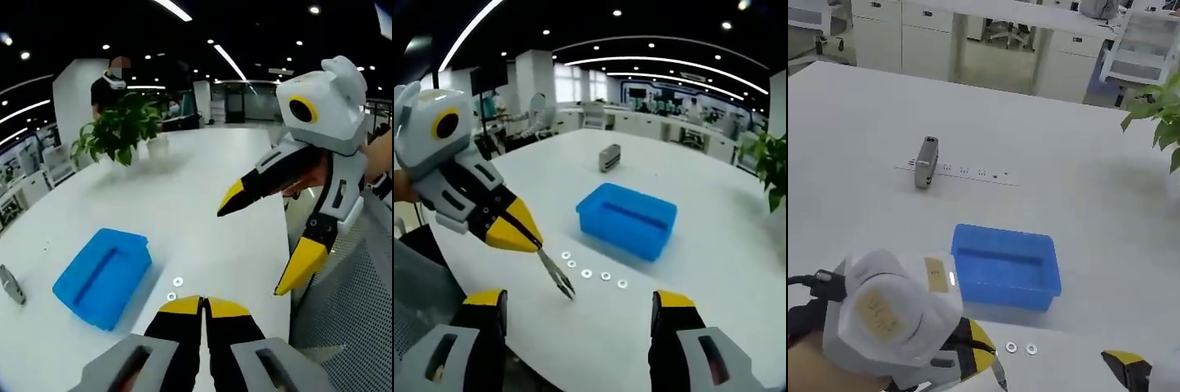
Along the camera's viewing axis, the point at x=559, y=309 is 20 cm out.
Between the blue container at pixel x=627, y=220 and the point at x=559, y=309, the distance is 23 cm.
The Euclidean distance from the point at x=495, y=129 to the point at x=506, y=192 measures 226 cm.
